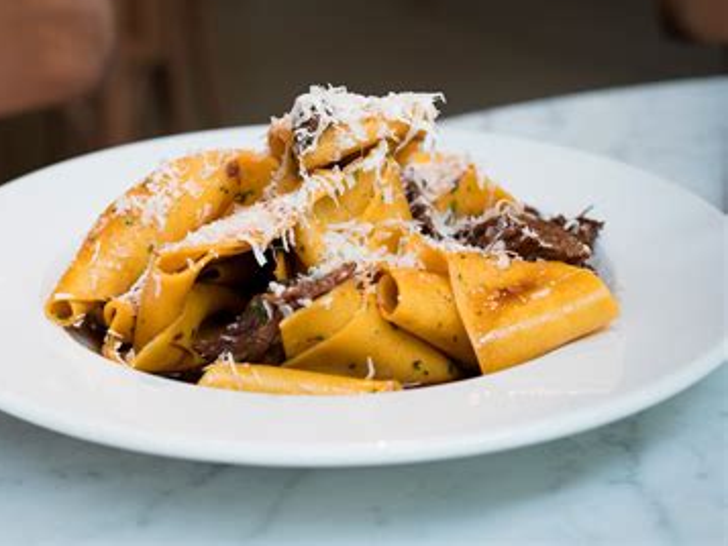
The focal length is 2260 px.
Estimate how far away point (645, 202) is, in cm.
83.1
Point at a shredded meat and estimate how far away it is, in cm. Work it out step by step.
Location: (268, 320)
Edge pixels: (206, 359), (351, 263)
Size in pixels = √((351 - 206)² + (359 - 263)²) = 174 px
Physical size ≈ 5.7 cm
Depth = focal length · physical size / size in pixels = 2260 · 5.7 / 174 = 74.0 cm
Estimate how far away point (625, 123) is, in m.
1.035
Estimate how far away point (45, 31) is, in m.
1.022
